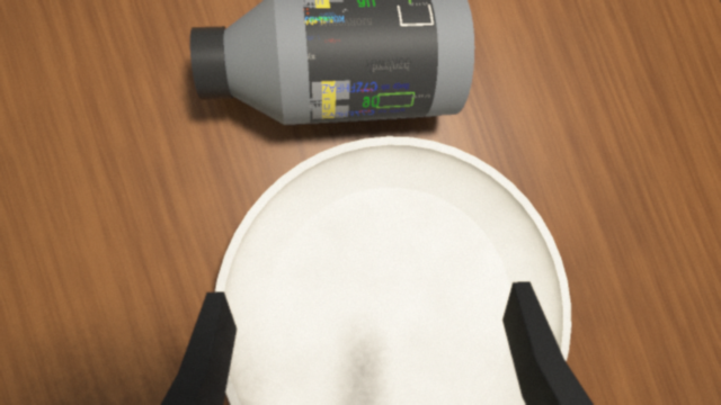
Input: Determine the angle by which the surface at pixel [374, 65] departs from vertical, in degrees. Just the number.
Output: 62
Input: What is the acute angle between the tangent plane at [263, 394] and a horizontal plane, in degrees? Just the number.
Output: 34
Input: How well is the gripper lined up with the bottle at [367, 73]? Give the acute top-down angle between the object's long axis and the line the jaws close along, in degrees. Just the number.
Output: 3
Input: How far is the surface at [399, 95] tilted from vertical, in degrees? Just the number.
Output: 35
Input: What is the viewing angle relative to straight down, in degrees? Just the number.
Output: 8
